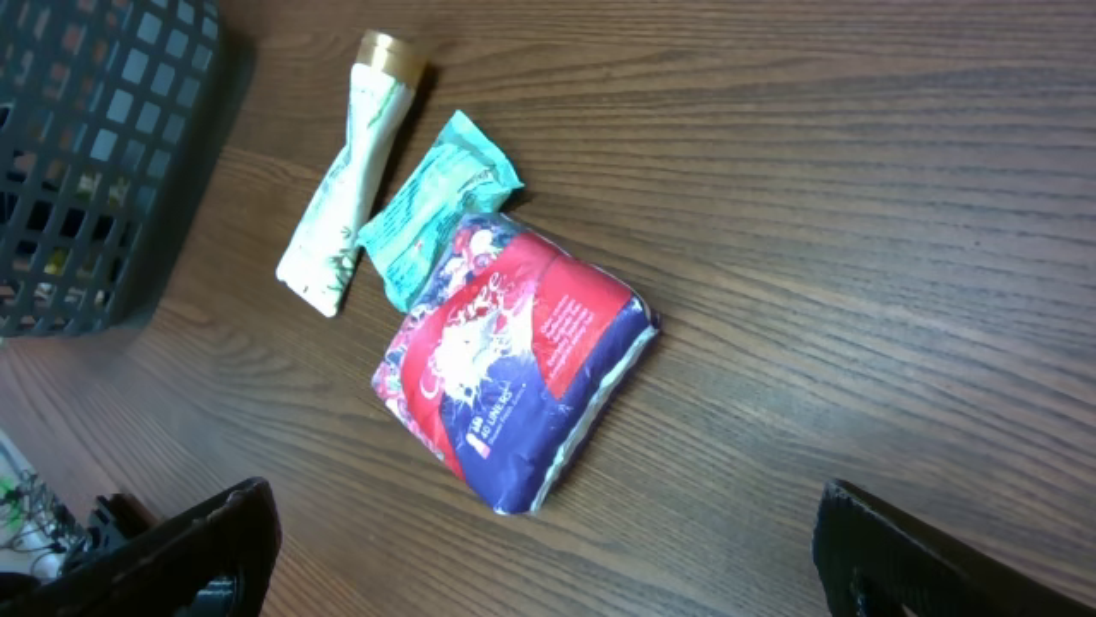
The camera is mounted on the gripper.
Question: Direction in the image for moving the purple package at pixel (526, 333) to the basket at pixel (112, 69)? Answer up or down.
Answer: Up

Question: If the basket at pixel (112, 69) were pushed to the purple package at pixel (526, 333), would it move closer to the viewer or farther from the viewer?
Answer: Closer

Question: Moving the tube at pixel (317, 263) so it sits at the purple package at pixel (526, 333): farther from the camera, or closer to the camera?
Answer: Closer

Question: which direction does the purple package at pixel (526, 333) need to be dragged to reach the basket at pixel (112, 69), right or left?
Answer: Left

